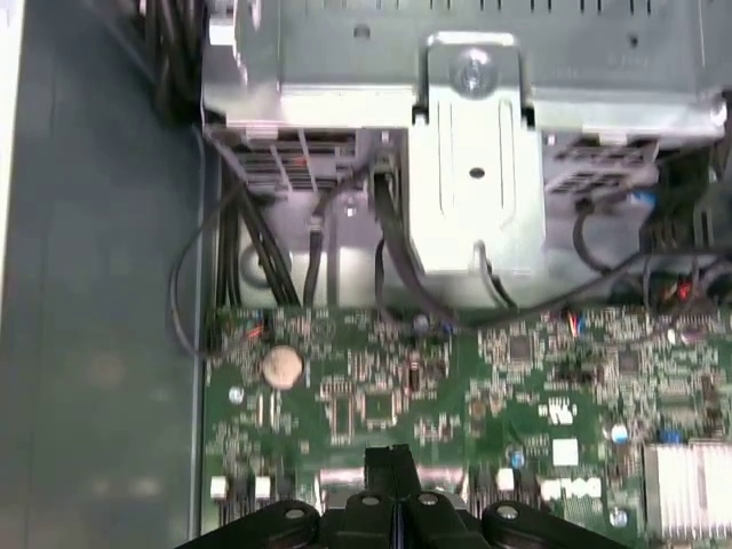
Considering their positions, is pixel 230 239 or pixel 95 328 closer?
pixel 95 328

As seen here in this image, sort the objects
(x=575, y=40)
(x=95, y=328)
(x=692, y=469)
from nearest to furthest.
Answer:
(x=95, y=328) < (x=575, y=40) < (x=692, y=469)

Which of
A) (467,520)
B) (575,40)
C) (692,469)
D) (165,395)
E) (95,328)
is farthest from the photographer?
(692,469)

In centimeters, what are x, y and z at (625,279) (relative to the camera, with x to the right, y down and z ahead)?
(14.7, 0.0, 25.4)

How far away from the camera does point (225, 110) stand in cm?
16.0

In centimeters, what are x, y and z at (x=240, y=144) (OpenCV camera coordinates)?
(-4.9, -5.3, 18.0)

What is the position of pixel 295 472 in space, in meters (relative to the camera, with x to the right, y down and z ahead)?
(-0.034, 0.097, 0.227)

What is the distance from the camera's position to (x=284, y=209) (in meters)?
0.26

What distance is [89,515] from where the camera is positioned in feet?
0.44

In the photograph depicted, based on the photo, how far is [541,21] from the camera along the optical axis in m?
0.17

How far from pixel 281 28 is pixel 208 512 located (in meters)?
0.22

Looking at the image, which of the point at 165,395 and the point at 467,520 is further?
the point at 165,395

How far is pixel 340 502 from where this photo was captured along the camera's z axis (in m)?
0.11

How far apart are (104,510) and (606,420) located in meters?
0.23

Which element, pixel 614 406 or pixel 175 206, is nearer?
pixel 175 206

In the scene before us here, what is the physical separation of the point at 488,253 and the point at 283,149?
93mm

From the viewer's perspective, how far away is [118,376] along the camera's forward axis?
0.498ft

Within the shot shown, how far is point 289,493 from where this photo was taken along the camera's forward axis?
0.22m

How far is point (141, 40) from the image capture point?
16.0cm

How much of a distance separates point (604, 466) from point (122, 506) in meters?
0.22

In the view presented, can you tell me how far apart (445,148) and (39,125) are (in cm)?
12.1

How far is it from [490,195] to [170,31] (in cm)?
12.0

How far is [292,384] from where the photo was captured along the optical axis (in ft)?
0.76
